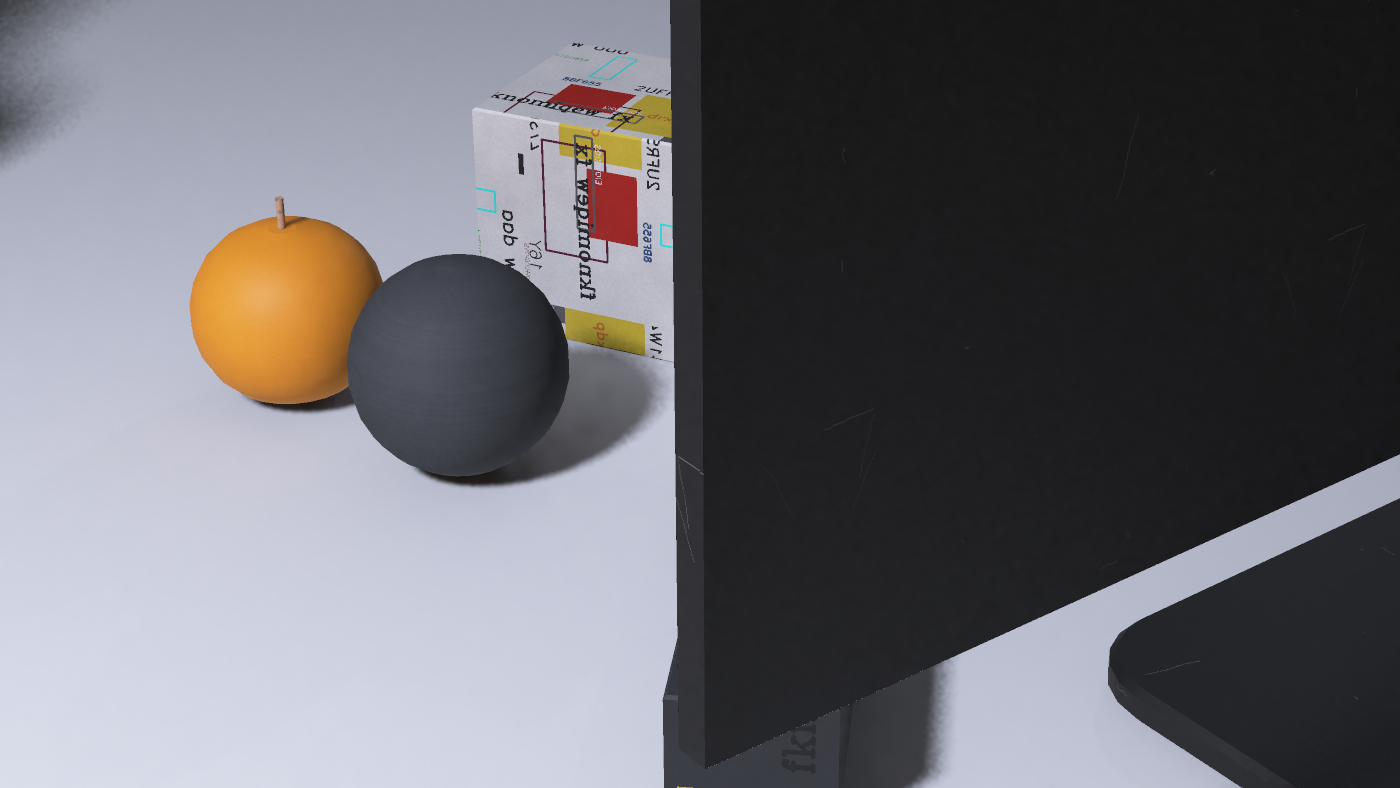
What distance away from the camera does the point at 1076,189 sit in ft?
1.479

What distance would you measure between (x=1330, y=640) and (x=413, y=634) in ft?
0.800

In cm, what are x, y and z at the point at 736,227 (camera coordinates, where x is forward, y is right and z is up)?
(40.4, 0.6, 2.7)

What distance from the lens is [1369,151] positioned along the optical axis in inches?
19.68

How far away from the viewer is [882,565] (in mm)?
458

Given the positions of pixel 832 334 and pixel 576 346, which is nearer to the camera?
pixel 832 334

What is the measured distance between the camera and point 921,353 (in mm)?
443

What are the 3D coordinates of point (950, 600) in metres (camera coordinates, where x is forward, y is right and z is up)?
(0.474, 0.047, -0.039)

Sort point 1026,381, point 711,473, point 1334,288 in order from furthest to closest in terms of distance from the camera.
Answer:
point 1334,288 → point 1026,381 → point 711,473

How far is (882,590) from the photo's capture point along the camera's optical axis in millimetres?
461

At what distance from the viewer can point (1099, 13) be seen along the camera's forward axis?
437 millimetres

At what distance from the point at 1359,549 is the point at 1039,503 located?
0.249 metres

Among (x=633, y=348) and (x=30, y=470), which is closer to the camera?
(x=30, y=470)

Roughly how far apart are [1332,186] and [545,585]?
281mm

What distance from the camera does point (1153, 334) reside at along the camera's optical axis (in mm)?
480

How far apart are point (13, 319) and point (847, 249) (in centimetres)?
50.0

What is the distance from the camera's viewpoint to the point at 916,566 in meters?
0.464

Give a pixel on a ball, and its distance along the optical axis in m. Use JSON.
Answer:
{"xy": [458, 364], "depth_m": 0.714}
